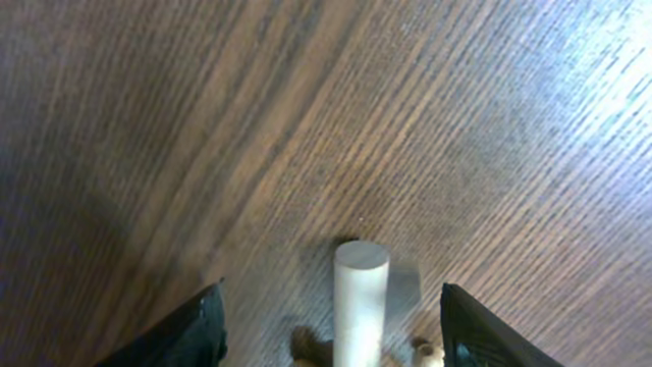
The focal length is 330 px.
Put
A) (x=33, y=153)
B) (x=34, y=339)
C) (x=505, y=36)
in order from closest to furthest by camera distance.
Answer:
(x=505, y=36) → (x=33, y=153) → (x=34, y=339)

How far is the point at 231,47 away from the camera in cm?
9.3

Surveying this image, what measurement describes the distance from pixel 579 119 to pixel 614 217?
32mm

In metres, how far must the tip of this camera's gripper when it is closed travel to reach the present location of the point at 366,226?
0.026

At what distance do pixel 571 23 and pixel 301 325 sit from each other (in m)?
0.119

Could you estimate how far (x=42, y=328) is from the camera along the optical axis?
0.127 metres

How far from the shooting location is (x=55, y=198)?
0.111 metres

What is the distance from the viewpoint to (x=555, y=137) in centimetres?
9.1

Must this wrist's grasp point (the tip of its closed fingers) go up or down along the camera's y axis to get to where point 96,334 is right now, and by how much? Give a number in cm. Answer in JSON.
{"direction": "down", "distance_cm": 2.4}

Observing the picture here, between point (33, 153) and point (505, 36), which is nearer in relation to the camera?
point (505, 36)

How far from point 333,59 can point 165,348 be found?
0.078m

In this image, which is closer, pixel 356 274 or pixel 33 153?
pixel 356 274

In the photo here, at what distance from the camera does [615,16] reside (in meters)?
0.082

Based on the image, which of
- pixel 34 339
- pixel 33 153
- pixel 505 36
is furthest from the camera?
pixel 34 339

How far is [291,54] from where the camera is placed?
0.300ft

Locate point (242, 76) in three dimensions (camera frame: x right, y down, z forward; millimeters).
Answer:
(-23, -30, 94)

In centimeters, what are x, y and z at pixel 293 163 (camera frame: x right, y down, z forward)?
(-0.9, -0.6, 10.0)

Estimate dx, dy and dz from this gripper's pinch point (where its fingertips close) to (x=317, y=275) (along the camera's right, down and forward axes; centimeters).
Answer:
(-0.2, -0.4, 1.5)

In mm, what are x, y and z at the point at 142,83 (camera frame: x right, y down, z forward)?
(-54, -29, 98)

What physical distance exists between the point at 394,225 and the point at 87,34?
10.7 cm

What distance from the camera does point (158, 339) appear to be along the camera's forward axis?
0.208 ft

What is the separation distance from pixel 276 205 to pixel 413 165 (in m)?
0.043

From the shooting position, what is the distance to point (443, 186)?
97 millimetres

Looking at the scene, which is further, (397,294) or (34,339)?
(34,339)

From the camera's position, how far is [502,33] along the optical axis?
8.5 centimetres

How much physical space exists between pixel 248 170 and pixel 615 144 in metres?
0.104

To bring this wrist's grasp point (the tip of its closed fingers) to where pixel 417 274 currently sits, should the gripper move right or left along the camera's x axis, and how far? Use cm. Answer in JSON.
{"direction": "right", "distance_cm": 3.0}
